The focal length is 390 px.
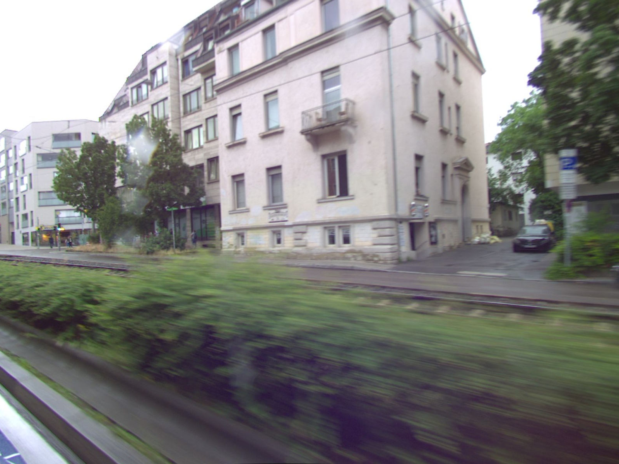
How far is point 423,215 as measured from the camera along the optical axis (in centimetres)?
2122

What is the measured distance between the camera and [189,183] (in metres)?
27.6

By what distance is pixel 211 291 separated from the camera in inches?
422

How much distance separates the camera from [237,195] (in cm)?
2508

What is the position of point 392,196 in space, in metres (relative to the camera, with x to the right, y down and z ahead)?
(3.91, -1.64, 18.45)

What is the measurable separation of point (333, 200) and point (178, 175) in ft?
47.5

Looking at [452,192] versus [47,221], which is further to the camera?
[47,221]

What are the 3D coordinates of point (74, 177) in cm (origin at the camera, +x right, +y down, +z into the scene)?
(-2124, -480, 3372)

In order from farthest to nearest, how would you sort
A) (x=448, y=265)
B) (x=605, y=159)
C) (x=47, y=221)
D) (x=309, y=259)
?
(x=47, y=221) → (x=309, y=259) → (x=448, y=265) → (x=605, y=159)

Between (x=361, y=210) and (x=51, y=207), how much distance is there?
187ft

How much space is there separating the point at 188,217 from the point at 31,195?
40.1m

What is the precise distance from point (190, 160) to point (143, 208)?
741 cm

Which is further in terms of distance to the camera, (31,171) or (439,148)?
(31,171)

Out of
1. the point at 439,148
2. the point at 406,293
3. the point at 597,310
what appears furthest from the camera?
the point at 439,148

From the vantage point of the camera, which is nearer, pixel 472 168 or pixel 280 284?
pixel 280 284

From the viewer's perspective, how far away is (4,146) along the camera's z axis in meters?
66.5

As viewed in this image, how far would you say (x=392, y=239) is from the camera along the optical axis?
18.0m

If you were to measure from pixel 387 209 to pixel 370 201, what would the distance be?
0.93m

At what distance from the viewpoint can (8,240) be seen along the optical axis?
6634cm

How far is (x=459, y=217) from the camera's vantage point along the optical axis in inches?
1010

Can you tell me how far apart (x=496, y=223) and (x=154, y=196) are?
33.9 metres

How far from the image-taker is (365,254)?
60.8ft

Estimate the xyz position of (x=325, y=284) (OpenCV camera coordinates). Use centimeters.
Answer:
(44, 150, 1132)
